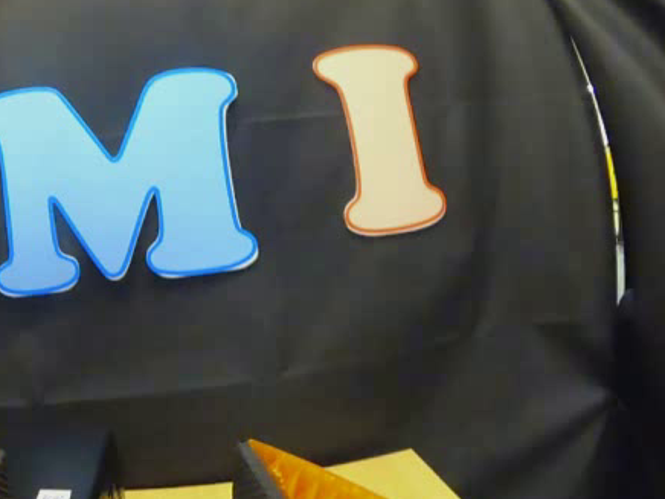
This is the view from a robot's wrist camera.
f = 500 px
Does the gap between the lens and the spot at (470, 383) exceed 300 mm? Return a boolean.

true

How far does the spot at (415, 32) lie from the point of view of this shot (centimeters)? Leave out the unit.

65

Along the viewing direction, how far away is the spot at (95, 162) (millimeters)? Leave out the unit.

518

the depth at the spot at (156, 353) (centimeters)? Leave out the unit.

57

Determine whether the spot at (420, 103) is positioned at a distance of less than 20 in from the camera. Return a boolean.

false

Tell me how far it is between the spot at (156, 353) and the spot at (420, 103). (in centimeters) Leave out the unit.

52

